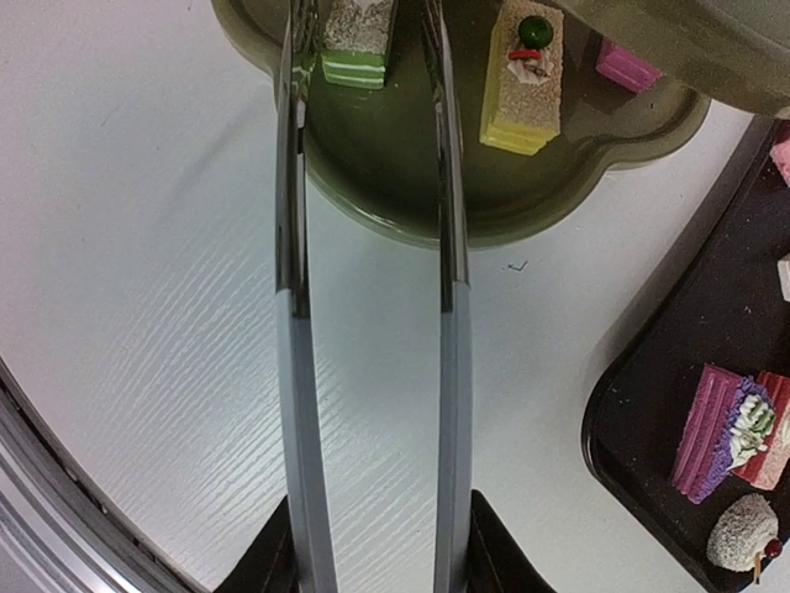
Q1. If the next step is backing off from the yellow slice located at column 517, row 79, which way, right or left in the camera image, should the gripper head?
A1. Left.

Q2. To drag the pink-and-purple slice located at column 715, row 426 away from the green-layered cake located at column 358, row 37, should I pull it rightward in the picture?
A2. Yes.

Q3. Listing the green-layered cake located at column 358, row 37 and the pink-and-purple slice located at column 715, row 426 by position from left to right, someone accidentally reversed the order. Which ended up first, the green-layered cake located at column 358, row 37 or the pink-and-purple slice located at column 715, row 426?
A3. The pink-and-purple slice.

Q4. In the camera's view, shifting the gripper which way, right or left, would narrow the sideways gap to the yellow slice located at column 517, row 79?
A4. Right.

